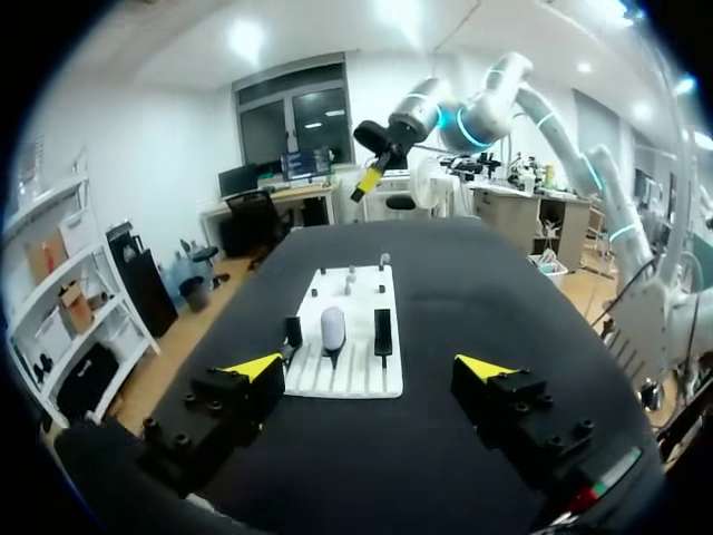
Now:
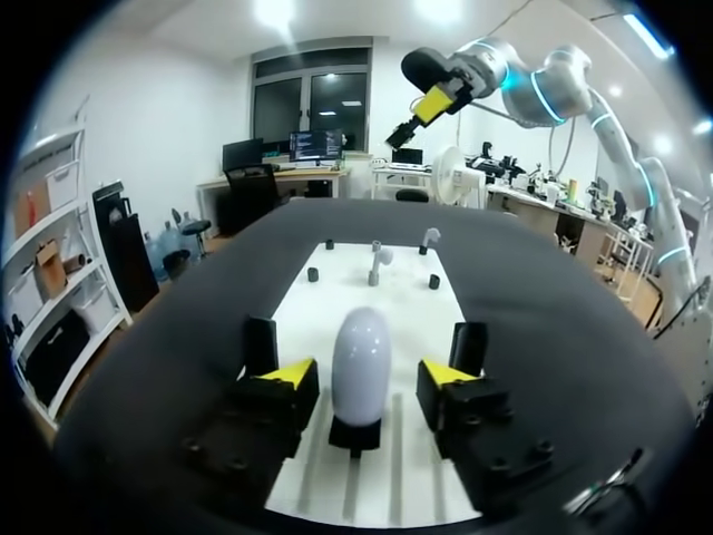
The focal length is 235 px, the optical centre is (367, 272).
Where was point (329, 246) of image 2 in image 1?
[322, 272]
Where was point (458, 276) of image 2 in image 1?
[406, 281]
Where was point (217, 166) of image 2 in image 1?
[216, 193]
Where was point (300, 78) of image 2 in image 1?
[281, 100]
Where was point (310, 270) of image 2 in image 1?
[312, 290]
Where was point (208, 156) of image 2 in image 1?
[206, 185]
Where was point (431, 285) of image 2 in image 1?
[380, 291]
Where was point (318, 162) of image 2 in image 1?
[310, 179]
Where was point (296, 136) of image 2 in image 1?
[287, 157]
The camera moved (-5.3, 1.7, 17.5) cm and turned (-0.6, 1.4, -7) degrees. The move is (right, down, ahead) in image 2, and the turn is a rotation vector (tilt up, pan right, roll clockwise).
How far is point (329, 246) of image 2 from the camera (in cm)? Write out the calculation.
In image 1: (322, 272)
Lens distortion: small
Without the rotation = (322, 272) rotated by (0.6, -1.4, 7) degrees = (317, 264)
Disparity in y = 264 − 246 = 18 px
Pixels from centre = 264 − 272 = -8 px
Depth = (focal length × move down − pixels from centre × move ahead) ÷ disparity = (235 × 1.7 − (-8) × 17.5) ÷ 18 = (399.5 − (-140)) ÷ 18 = 539.5 ÷ 18 = 30.0 cm
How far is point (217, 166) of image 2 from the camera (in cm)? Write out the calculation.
In image 1: (216, 193)
Lens distortion: too large to triangulate
Depth ≈ 226.5 cm
